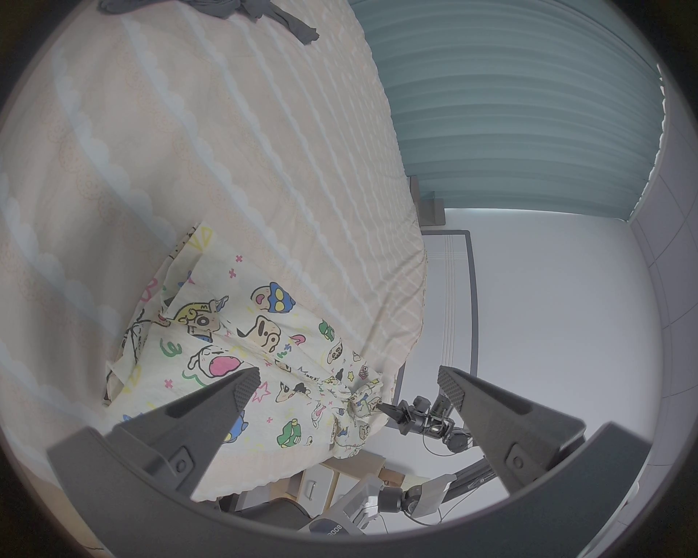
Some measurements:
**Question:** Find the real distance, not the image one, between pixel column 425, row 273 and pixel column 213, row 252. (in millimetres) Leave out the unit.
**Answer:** 1065

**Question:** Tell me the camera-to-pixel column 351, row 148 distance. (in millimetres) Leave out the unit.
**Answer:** 395

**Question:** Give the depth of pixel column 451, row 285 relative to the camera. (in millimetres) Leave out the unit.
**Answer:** 1213

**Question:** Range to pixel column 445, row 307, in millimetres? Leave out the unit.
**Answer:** 1152

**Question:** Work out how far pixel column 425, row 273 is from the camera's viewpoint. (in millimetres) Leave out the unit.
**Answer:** 1044

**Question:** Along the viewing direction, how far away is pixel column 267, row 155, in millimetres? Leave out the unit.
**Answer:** 190

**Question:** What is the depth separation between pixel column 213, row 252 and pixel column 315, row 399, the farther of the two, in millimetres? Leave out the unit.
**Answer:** 116

